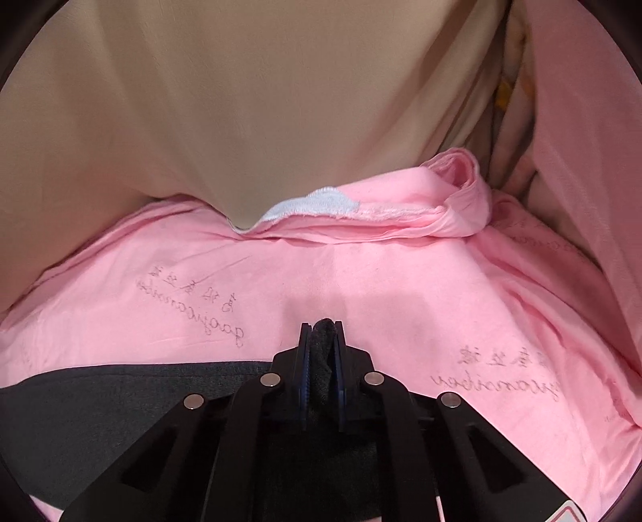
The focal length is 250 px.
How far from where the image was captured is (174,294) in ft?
0.526

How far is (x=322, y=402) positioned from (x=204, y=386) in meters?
0.066

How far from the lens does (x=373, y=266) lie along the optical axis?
160 mm

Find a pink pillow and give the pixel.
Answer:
(582, 121)

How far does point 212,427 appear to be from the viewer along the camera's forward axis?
0.060m

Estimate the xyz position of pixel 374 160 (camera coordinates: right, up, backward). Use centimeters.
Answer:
(3.9, 8.5, -17.6)

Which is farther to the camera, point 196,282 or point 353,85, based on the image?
point 196,282

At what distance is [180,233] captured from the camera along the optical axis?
0.193 meters

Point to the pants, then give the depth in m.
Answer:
(141, 386), 0.114 m

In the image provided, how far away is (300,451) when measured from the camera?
0.309 feet

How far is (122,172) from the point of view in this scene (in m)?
0.142

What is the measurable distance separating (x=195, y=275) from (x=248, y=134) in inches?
4.20

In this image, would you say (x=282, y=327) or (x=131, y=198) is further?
(x=131, y=198)

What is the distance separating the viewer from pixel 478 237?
6.87 inches

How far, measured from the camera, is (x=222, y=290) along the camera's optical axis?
0.530ft

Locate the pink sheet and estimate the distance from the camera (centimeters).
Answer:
(401,289), 14.8 centimeters

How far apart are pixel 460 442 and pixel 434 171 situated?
197mm

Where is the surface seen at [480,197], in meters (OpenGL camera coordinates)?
(0.131, 0.062, -0.174)

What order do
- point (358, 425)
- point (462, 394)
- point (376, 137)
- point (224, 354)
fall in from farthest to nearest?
1. point (376, 137)
2. point (224, 354)
3. point (462, 394)
4. point (358, 425)

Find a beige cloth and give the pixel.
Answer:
[261,100]

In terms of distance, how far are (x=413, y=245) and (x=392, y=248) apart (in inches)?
0.62
